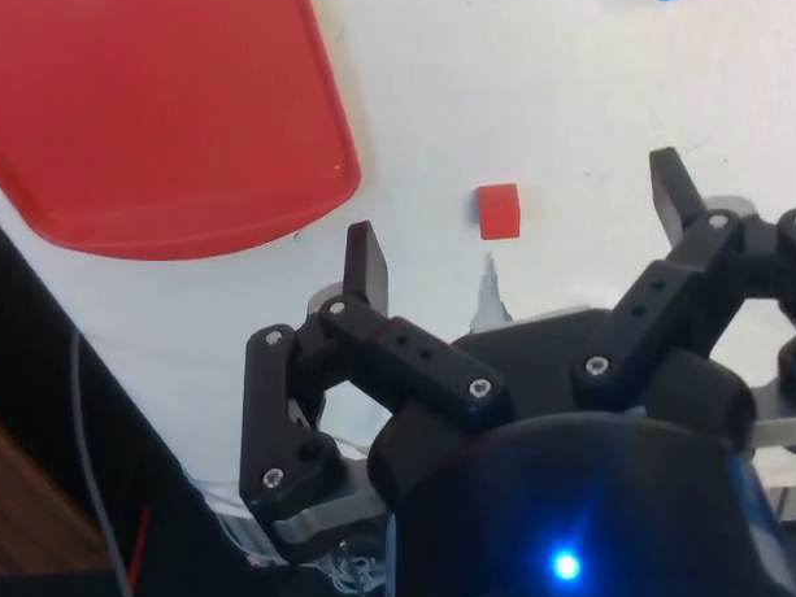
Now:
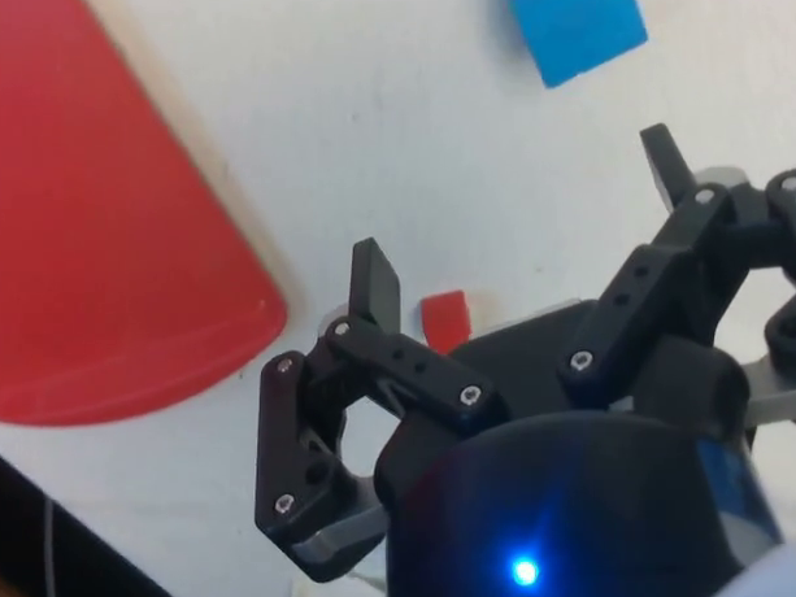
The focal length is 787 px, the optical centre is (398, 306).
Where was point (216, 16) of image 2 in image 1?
out of view
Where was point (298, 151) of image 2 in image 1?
[410, 27]
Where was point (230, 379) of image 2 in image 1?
[287, 238]
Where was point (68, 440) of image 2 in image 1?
[114, 276]
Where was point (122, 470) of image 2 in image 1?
[157, 313]
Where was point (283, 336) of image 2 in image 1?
[345, 204]
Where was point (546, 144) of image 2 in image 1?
[627, 59]
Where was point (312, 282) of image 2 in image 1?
[386, 155]
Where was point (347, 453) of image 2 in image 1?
hidden
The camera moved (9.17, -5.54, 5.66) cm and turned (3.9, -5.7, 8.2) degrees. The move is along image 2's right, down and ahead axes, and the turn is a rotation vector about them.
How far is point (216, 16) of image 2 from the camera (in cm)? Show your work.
Same point in image 1: out of view, so can't triangulate
Depth: about 39.7 cm
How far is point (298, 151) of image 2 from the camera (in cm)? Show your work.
Same point in image 1: (410, 27)
Lens distortion: small
With the camera's turn undone = (410, 27) rotated by (-3.9, 5.7, -8.2) degrees = (452, 80)
Shift in x = 452 - 298 = 154 px
Pixels from centre = 452 - 398 = 54 px
Depth = (focal length * move right - pixels from centre * move ahead) / shift = (787 * 9.17 - 54 * 5.66) / 154 = (7216.79 - 305.64) / 154 = 6911.15 / 154 = 44.9 cm
